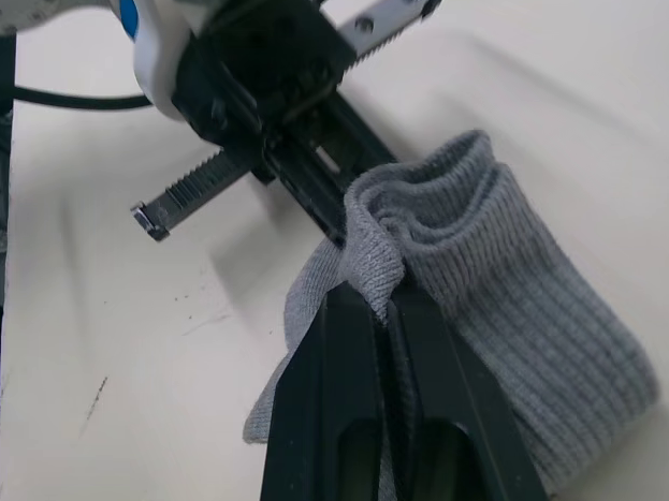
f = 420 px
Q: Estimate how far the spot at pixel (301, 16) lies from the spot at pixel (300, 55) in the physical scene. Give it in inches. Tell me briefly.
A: 0.4 in
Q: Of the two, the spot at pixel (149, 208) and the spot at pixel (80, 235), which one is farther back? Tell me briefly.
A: Looks like the spot at pixel (80, 235).
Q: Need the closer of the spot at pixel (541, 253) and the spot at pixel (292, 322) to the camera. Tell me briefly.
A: Closer: the spot at pixel (541, 253)
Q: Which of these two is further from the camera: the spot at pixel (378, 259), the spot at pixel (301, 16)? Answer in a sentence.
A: The spot at pixel (301, 16) sits farther back.
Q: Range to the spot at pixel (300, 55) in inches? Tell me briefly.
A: Looks like 4.7 in.
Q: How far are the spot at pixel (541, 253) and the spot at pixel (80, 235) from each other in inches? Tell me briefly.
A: Roughly 8.8 in in a straight line.
